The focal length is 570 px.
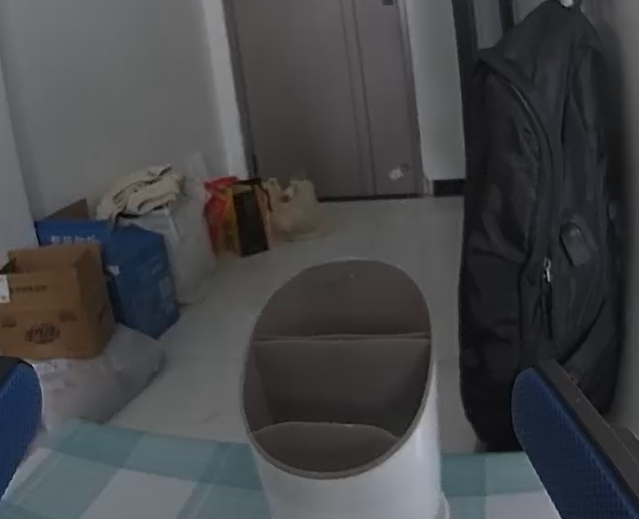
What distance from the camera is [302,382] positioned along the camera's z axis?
0.34 metres

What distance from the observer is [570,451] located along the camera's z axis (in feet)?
0.28

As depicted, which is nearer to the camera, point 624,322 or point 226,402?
point 624,322

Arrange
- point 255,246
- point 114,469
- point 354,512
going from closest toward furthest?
1. point 354,512
2. point 114,469
3. point 255,246

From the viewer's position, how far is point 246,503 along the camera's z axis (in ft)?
1.30

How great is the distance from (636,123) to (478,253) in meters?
0.19

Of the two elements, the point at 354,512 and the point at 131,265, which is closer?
the point at 354,512

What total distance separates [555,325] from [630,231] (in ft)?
0.37

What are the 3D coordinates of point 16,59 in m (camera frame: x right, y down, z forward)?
(-0.827, -0.532, 1.335)

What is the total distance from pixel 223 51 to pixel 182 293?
1.37 meters

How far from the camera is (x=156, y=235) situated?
5.100ft

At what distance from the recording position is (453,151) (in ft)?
8.21

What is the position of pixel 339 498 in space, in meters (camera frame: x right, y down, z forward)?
(0.012, 0.124, 0.278)

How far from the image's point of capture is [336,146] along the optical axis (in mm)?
2649

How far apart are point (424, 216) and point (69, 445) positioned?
1.99 meters

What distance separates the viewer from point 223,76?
101.54 inches

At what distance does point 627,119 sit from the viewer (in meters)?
0.45

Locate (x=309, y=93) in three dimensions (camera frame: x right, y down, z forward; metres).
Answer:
(-0.043, -0.769, 2.578)

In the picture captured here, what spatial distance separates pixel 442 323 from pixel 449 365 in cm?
21.1

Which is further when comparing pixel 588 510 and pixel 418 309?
pixel 418 309

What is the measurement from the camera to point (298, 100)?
2.61 metres

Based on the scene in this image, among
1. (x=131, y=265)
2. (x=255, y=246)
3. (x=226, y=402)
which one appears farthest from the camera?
(x=255, y=246)

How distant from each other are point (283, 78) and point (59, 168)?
132.3 centimetres
